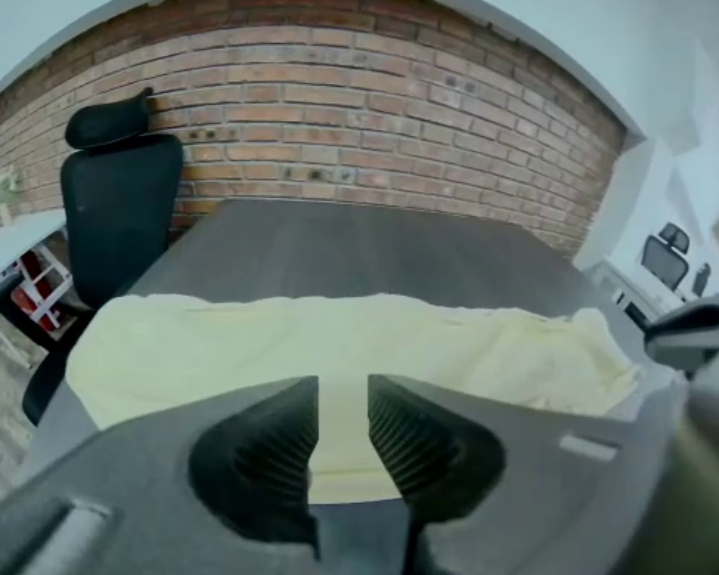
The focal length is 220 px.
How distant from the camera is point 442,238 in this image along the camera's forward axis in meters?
0.594

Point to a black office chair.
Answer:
(117, 207)

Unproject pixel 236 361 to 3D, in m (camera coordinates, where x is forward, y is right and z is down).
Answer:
(0.226, -0.136, 0.085)

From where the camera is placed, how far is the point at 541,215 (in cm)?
84.9

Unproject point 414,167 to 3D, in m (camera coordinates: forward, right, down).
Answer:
(0.671, 0.185, -0.393)

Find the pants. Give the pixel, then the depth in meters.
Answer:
[464,340], 0.301 meters

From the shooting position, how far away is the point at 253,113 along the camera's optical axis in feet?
1.631

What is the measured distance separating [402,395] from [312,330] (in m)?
0.208

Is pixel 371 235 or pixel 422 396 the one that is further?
pixel 371 235

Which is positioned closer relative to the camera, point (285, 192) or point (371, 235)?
point (371, 235)

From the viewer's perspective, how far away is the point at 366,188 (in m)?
0.697

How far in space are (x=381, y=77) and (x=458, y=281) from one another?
1.985 ft

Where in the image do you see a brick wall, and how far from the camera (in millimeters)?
(316, 89), 487 millimeters

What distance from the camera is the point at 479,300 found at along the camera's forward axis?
395 mm

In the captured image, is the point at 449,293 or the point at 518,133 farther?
the point at 518,133

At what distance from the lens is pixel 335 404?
212mm

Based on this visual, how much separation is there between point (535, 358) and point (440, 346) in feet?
0.534

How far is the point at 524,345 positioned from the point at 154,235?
2.936 ft

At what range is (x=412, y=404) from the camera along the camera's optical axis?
0.078 m

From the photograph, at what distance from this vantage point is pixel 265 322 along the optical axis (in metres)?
0.273
